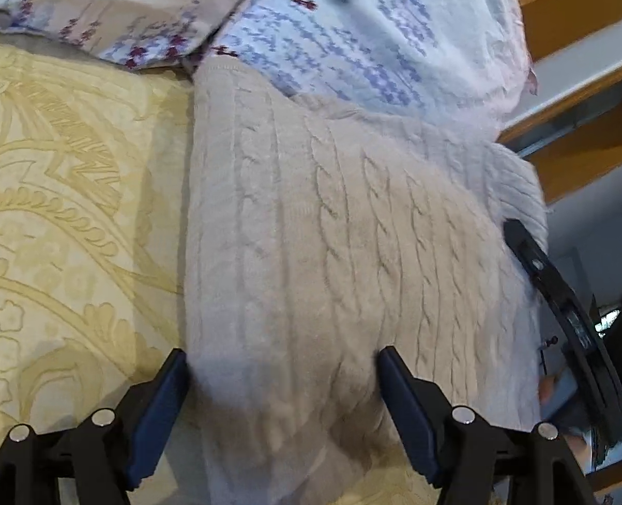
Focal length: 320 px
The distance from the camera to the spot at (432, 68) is 237 millimeters.
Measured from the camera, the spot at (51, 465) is 47 millimeters away.
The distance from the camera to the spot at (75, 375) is 79 millimeters.
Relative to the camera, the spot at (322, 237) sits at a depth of 126 millimeters.
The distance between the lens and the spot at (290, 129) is 144 millimeters.
